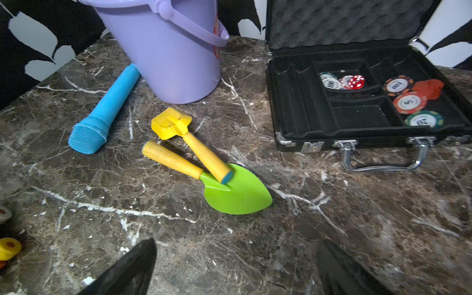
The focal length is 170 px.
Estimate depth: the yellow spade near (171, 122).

297 millimetres.

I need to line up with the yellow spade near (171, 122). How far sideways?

Left 115 millimetres.

